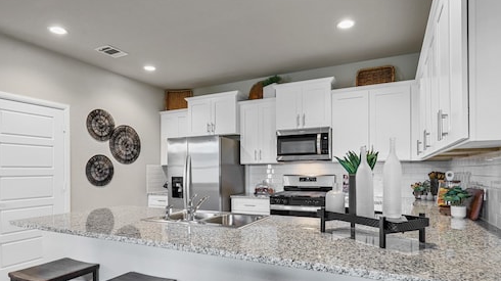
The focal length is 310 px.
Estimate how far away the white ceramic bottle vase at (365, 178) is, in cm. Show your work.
Endpoints: (363, 146), (365, 216)
Real size ≈ 30.1 cm
Apparent size = sqrt((365 - 363)^2 + (216 - 146)^2) = 70 px
Distance = focal length * real size / apparent size = 310 * 30.1 / 70 = 133.3 cm
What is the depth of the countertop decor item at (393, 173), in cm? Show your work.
Endpoints: (392, 137), (391, 218)
Real size ≈ 32.7 cm
Apparent size = sqrt((392 - 391)^2 + (218 - 137)^2) = 81 px
Distance = focal length * real size / apparent size = 310 * 32.7 / 81 = 125.1 cm
